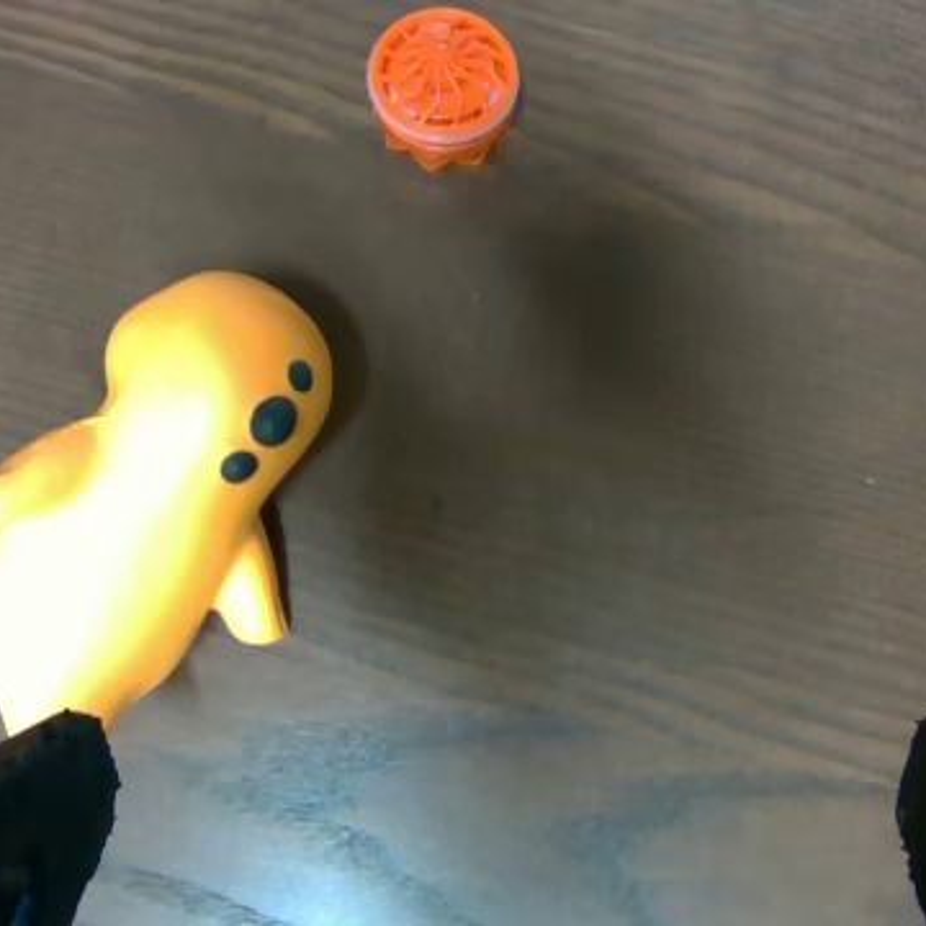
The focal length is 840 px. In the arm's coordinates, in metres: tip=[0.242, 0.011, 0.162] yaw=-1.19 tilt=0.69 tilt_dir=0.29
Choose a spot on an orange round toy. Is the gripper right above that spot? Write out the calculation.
Orange round toy: pixel (446, 86)
Going straight down, the gripper lands at: (450, 699)
Error right in the picture ≈ -0.006 m
Error up in the picture ≈ 0.201 m
Picture right, in the arm's axes = (cos(yaw), sin(yaw)) = (cos(-1.19), sin(-1.19)) = (0.372, -0.928)
Picture up, in the arm's axes = (-sin(yaw), cos(yaw)) = (0.928, 0.372)
Move = error right · picture right + error up · picture up = -0.006 · (0.372, -0.928) + 0.201 · (0.928, 0.372) = (0.184, 0.080) m
New position = tip + move = (0.242, 0.011) + (0.184, 0.080) = (0.426, 0.091) m
Distance to move = √(0.184² + 0.080²) = 0.201 m
Lined up (within 0.02 m)? 0.201 ≥ 0.02, so no
